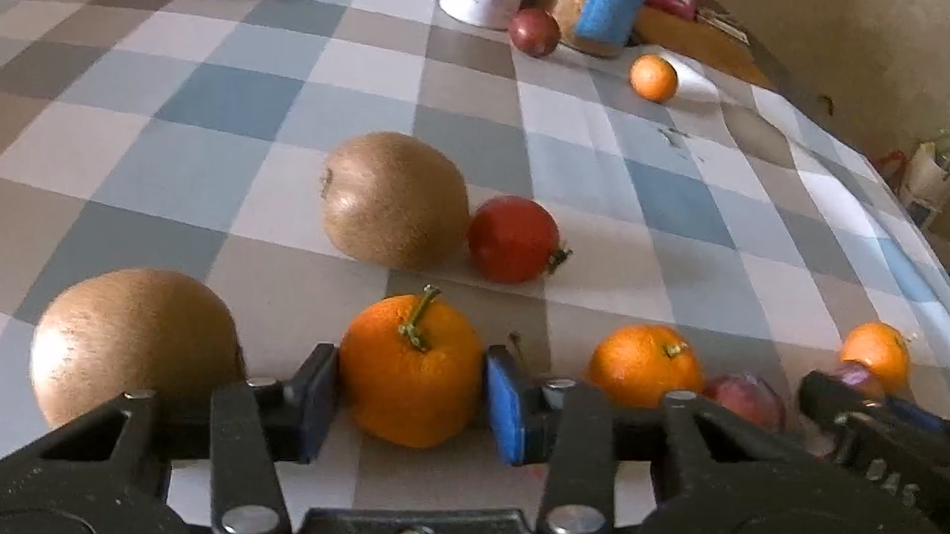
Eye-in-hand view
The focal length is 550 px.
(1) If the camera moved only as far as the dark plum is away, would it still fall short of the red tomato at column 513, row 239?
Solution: no
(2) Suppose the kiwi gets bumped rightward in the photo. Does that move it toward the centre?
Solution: yes
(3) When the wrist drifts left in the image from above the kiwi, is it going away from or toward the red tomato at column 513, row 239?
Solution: away from
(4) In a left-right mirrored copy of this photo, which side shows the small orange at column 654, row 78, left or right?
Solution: left
